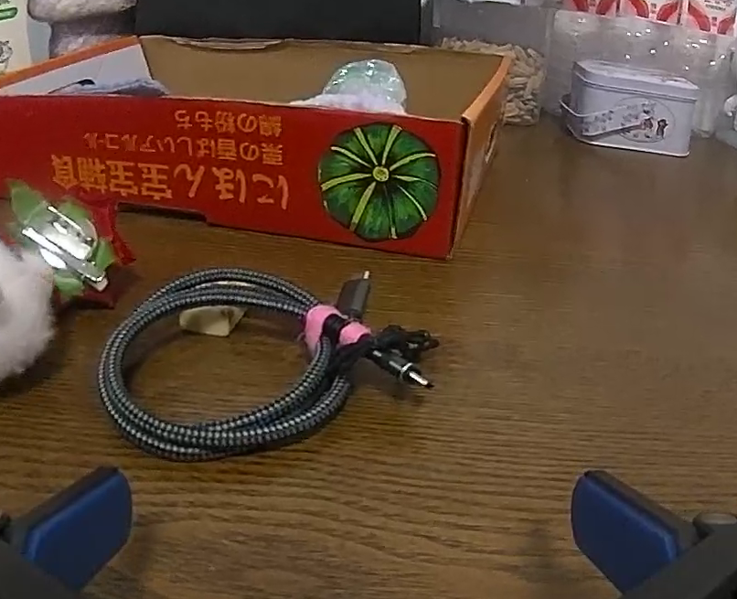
What's the depth to the spot at pixel (485, 204), in centimetres?
40
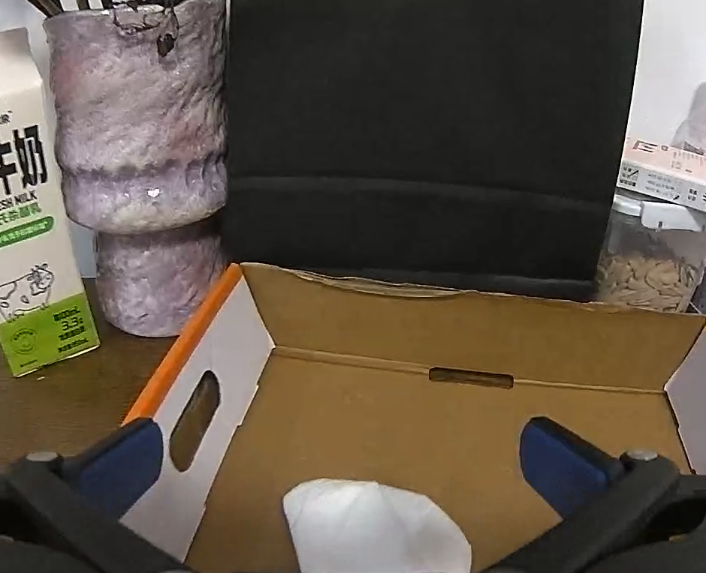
What's the depth to the spot at pixel (433, 524), in centimetres?
26
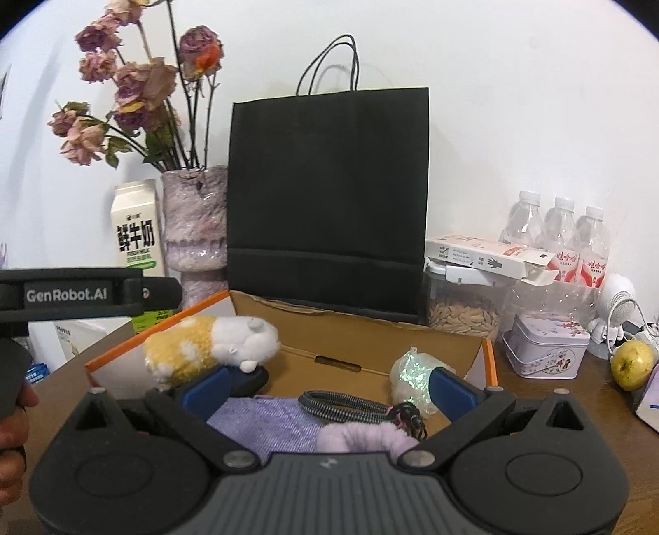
What's the depth to the spot at pixel (409, 207), in centimetres?
31
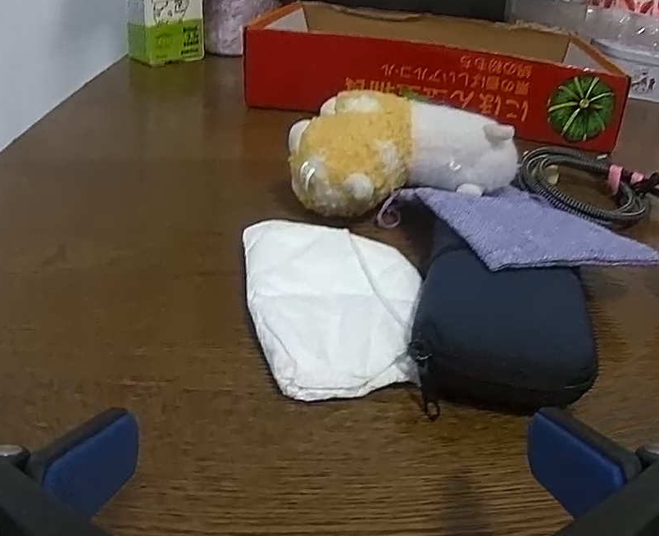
What's the depth to the spot at pixel (81, 233), in centimetres?
32
